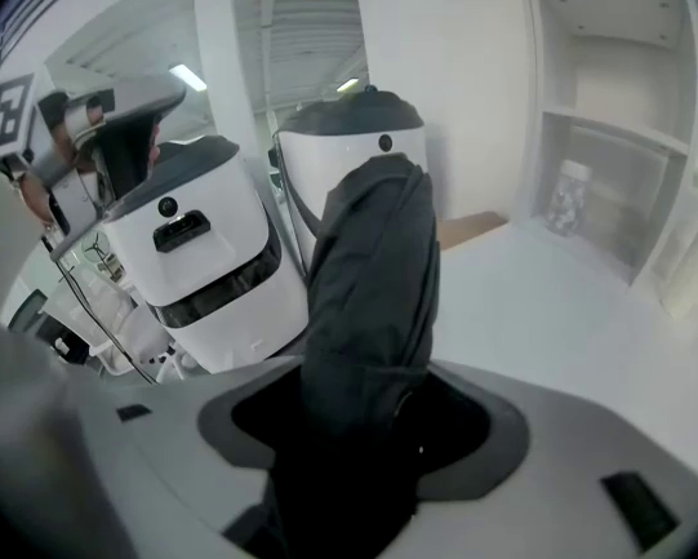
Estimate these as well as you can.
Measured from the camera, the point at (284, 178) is 70.4 centimetres away.
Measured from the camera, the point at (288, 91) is 320.6 centimetres away.
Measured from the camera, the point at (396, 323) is 8.4 centimetres away.
